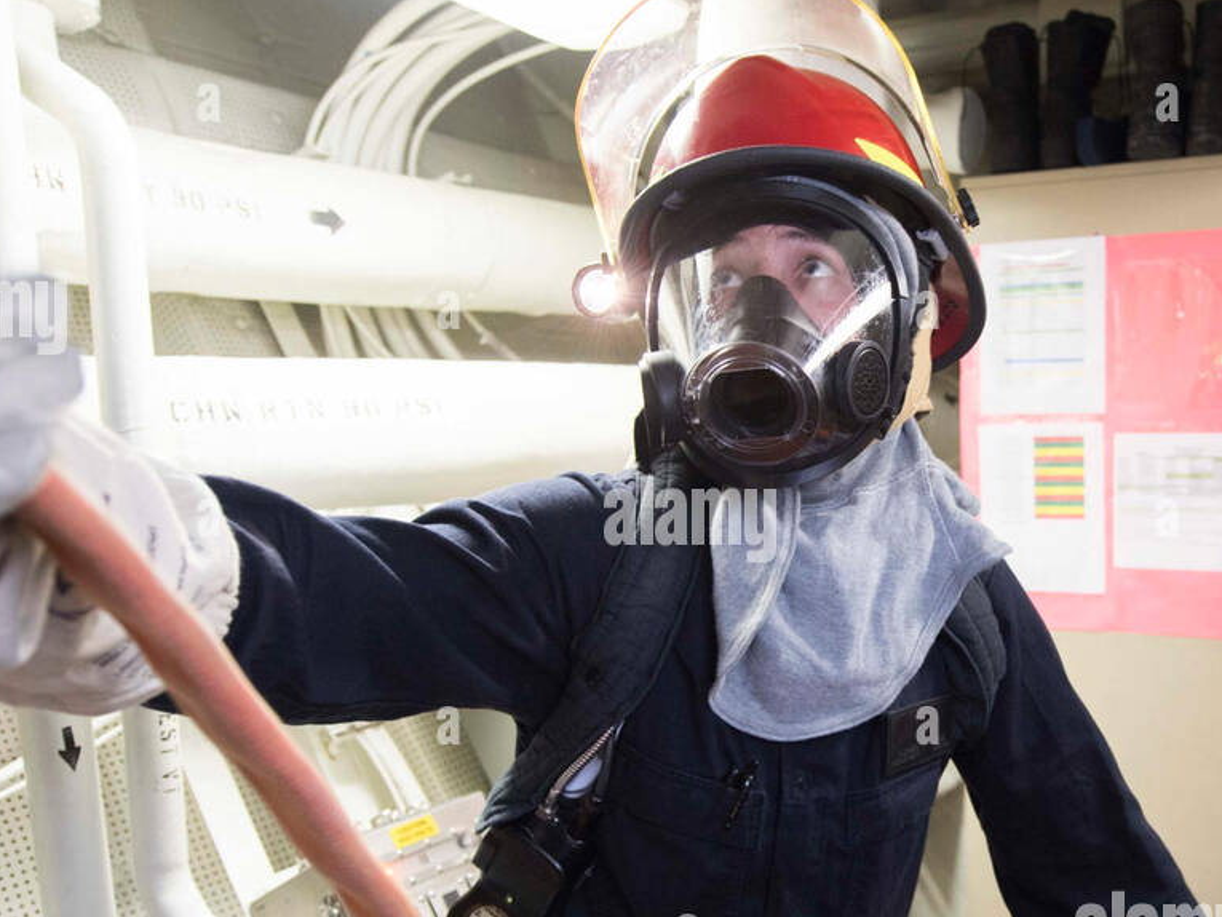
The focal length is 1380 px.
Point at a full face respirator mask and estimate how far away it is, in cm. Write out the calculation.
Position in the image: (778, 333)
Edge pixels: (698, 467), (856, 197)
Span in pixels = √((856 - 698)² + (467 - 197)²) = 313 px
True span ≈ 20.0 cm
Distance from the camera = focal length · true span / span in pixels = 1380 · 20.0 / 313 = 88.2 cm
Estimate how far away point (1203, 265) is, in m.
1.55
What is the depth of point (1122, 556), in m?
1.63
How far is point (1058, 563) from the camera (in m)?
1.66
